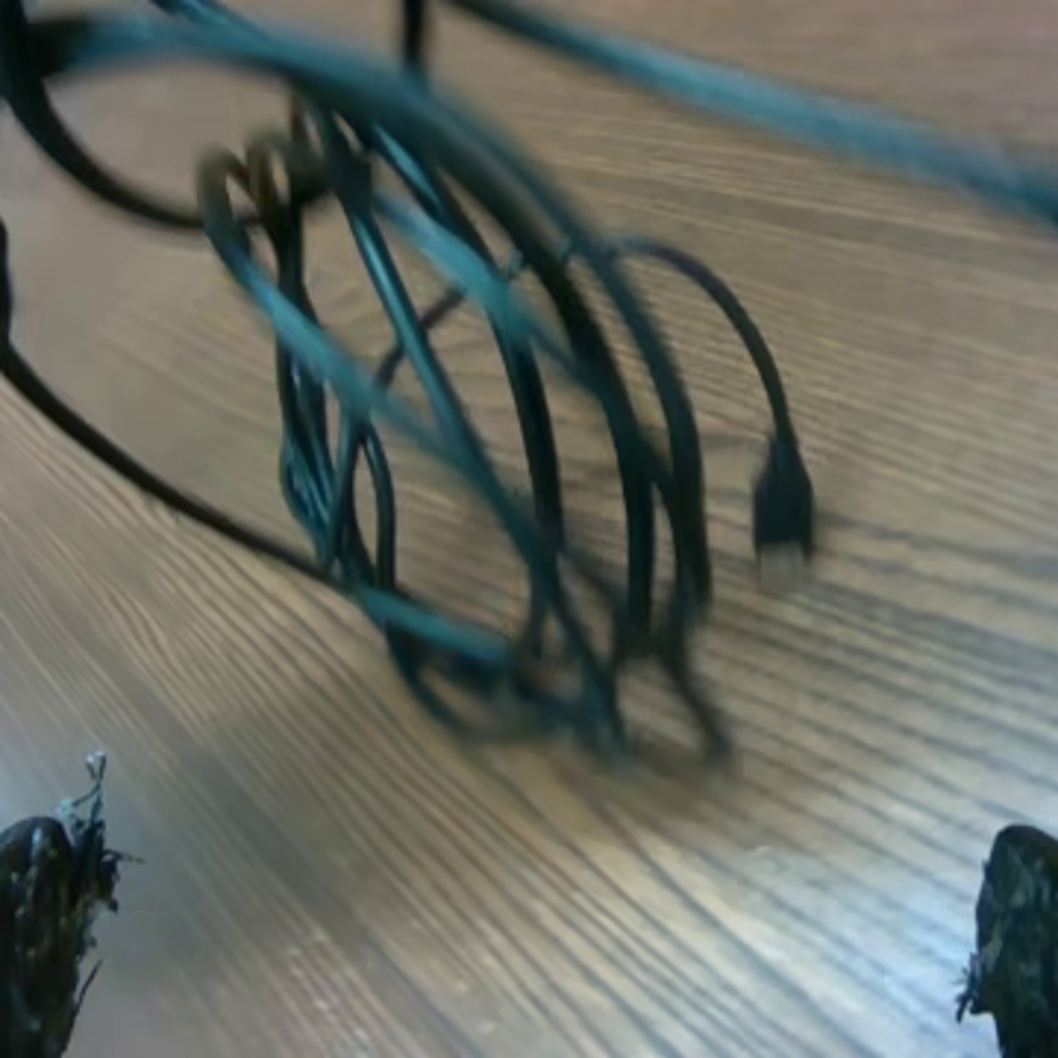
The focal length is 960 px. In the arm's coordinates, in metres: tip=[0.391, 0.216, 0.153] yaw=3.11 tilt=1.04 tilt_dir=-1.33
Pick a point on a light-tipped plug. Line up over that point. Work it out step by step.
Light-tipped plug: at (786, 495)
Where the gripper would land: (837, 1011)
Gap right in the image ≈ 0.006 m, after correcting for the viewing angle (in raw pixels, the point is left of the landing spot)
Gap up in the image ≈ 0.142 m
Image right, in the arm's axes = (cos(yaw), sin(yaw)) = (cos(3.11), sin(3.11)) = (-1.000, 0.032)
Image up, in the arm's axes = (-sin(yaw), cos(yaw)) = (-0.032, -1.000)
Move = gap right × image right + gap up × image up = 0.006 × (-1.000, 0.032) + 0.142 × (-0.032, -1.000) = (-0.011, -0.142) m
New position = tip + move = (0.391, 0.216) + (-0.011, -0.142) = (0.380, 0.074) m
Distance to move = √((-0.011)² + (-0.142)²) = 0.142 m
Lined up to begin with (within 0.02 m)? 0.142 ≥ 0.02, so no
